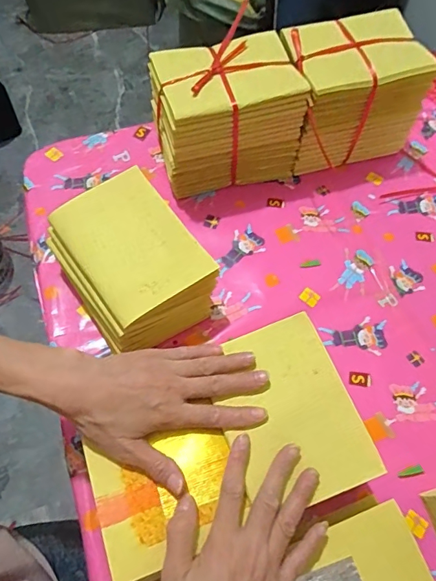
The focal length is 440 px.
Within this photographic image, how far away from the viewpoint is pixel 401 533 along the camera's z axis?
0.37 meters

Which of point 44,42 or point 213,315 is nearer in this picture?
point 213,315

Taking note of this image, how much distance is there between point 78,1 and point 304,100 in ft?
5.73

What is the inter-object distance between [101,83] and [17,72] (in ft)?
1.14

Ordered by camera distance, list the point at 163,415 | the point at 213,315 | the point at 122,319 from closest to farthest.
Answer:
the point at 163,415, the point at 122,319, the point at 213,315

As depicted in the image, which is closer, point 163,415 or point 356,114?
point 163,415

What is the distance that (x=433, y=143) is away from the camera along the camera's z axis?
2.090ft

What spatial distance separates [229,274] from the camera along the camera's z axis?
52.9 cm

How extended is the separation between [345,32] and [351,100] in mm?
105

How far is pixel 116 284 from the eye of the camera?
0.42 m

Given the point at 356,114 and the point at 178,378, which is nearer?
the point at 178,378

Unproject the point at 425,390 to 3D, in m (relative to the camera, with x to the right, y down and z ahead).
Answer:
(0.222, 0.107, 0.471)

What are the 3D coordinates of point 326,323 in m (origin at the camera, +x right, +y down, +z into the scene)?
(0.124, 0.038, 0.504)

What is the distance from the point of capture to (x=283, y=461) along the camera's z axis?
0.36 metres

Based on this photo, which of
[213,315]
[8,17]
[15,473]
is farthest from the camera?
[8,17]

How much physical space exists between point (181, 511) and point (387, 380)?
26.4 cm

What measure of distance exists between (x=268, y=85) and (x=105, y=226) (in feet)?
0.78

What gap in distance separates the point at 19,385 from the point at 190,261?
7.53 inches

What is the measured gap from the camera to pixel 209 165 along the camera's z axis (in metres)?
0.54

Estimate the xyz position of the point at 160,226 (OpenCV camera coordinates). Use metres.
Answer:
(-0.059, -0.065, 0.453)

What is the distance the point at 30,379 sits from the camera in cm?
33.8

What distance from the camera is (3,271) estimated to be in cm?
131.1

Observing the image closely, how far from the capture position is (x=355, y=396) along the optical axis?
46.8cm
